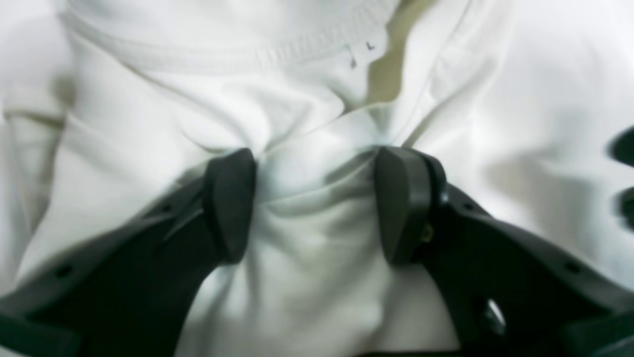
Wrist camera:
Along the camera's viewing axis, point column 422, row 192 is 7.8 centimeters out.
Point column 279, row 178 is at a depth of 10.2 centimeters.
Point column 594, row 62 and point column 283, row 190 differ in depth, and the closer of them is point column 283, row 190.
